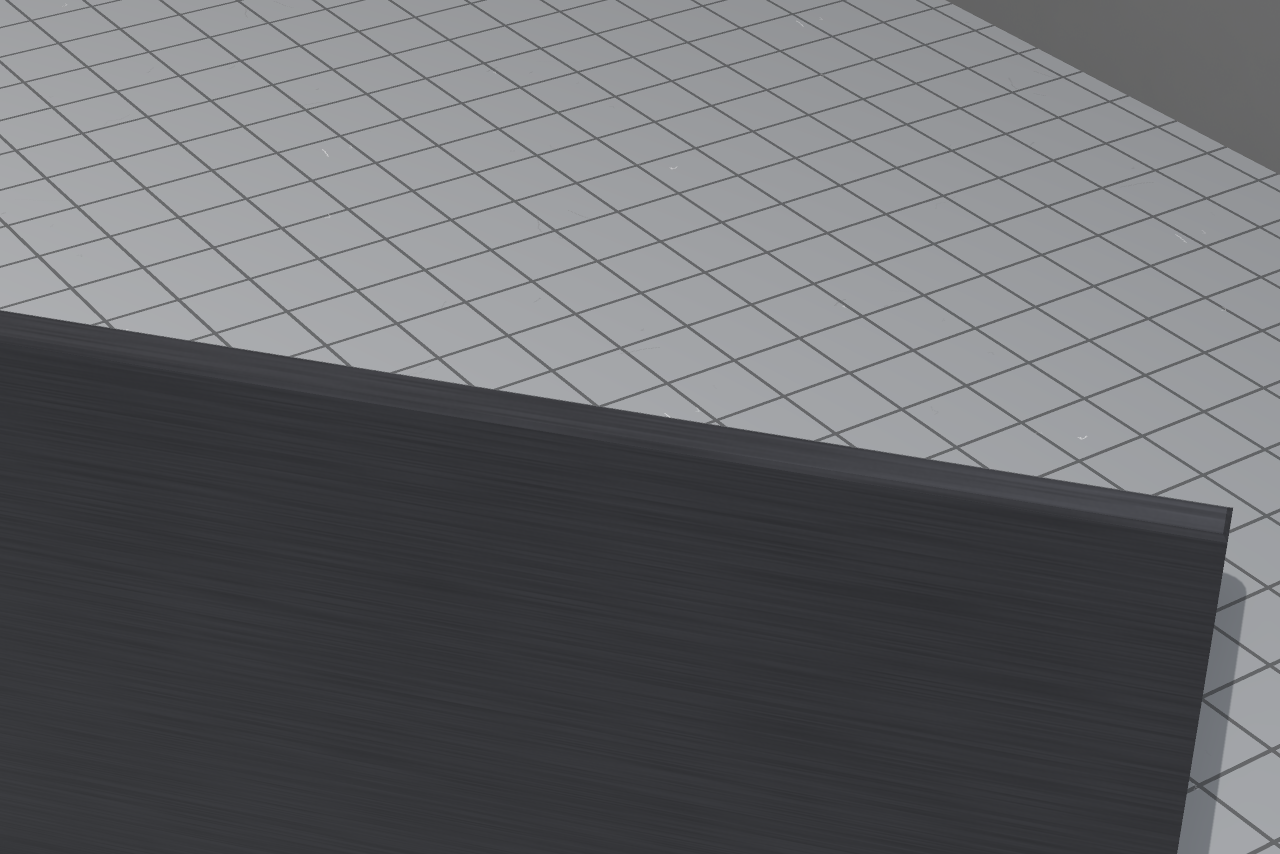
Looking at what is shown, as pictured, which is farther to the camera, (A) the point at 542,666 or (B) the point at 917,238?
(B) the point at 917,238

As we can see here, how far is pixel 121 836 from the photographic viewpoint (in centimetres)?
65.0

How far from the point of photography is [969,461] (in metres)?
0.87

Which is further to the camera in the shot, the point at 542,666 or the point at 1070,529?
the point at 542,666

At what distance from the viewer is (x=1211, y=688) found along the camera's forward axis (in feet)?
2.53

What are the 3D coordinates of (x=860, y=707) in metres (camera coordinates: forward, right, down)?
(0.530, 0.043, 0.055)

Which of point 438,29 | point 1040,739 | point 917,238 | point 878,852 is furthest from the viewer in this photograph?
point 438,29

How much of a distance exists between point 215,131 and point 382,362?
192 mm

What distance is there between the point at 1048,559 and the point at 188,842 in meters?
0.25

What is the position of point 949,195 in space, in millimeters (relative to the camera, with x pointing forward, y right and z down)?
(1028, 117, -88)

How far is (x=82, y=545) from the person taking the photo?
22.03 inches

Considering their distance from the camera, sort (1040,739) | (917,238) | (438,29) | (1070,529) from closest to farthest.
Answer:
(1070,529)
(1040,739)
(917,238)
(438,29)

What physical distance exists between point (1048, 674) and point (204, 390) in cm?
16.6

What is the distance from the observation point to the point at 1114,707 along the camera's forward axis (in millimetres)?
509

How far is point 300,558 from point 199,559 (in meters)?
0.02

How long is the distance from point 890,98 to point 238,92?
0.26 metres

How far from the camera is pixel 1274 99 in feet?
3.73

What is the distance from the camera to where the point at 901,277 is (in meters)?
0.97

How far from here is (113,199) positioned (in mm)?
1013

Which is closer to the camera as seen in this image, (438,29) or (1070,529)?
(1070,529)

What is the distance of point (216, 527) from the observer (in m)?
0.54

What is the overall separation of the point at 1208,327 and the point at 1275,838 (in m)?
0.27

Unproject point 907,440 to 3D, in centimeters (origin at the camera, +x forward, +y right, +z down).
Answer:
(88.0, 8.7, 0.4)
